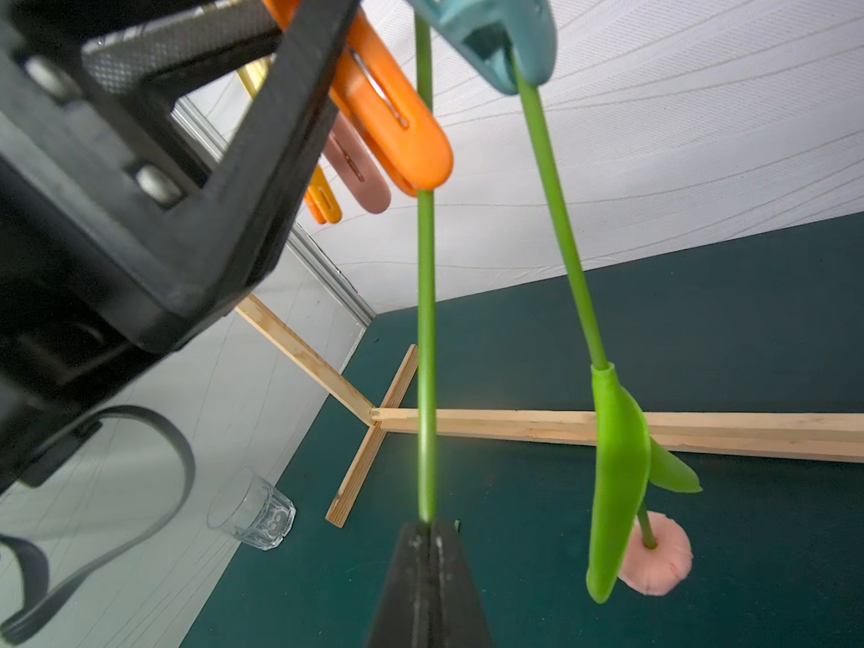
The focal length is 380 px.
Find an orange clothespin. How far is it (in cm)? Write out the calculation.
Location: (372, 93)
Edges: (356, 127), (413, 88)
Size in the image = sqrt((413 - 356)^2 + (127 - 88)^2) = 69 px
True size ≈ 1.7 cm
Distance from the camera = focal length * true size / size in the image = 380 * 1.7 / 69 = 9.4 cm
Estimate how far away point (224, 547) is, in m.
0.638
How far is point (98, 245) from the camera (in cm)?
6.7
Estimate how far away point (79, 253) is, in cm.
6.9
